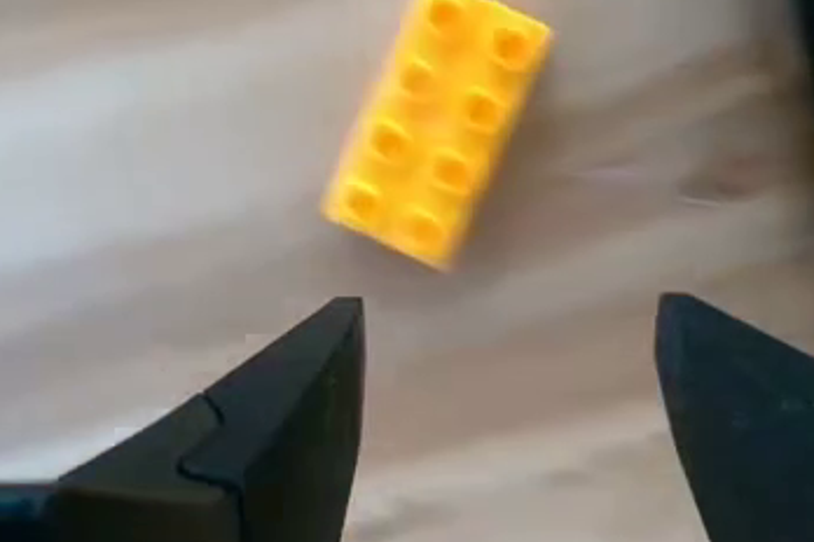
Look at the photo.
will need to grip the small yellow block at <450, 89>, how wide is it 3.3 centimeters
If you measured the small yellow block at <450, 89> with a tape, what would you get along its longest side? 6.3 centimeters
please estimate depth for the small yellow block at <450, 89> 17.8 centimeters
